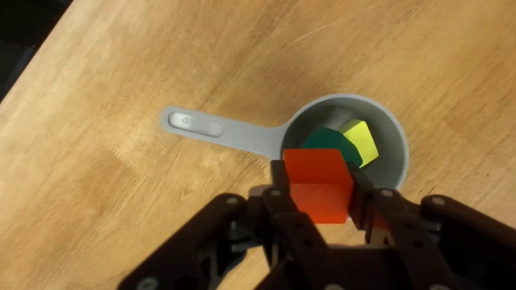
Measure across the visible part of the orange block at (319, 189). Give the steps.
Physical size ≈ 4.1 cm
Edges: (319, 149), (319, 224)
Apparent size = 224 - 149 = 75 px
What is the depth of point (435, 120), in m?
0.24
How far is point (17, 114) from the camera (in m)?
0.27
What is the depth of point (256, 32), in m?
0.25
